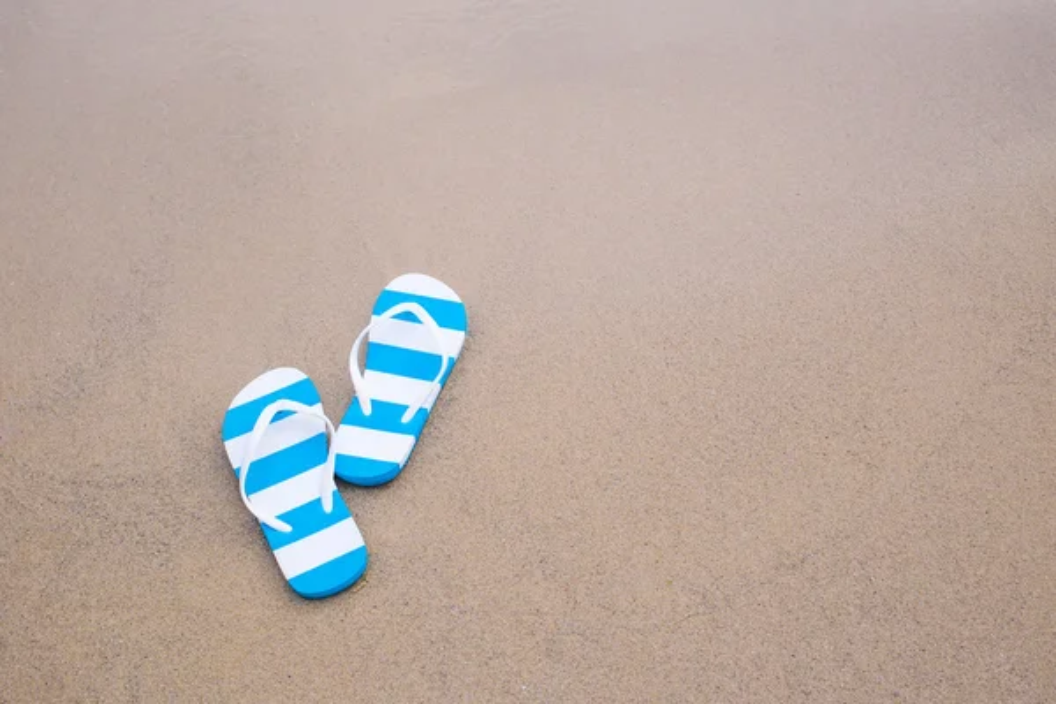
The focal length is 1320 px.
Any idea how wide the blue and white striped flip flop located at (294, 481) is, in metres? 0.10
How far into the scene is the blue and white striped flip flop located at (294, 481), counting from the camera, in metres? 1.34
